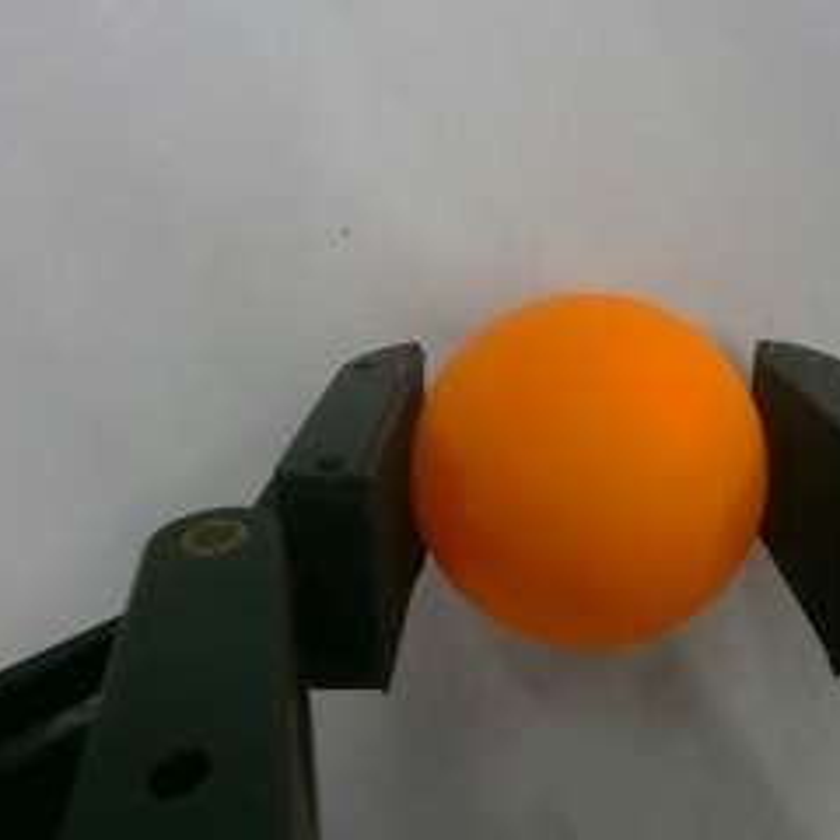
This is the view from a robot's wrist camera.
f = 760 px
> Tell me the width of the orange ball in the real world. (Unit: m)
about 0.038 m
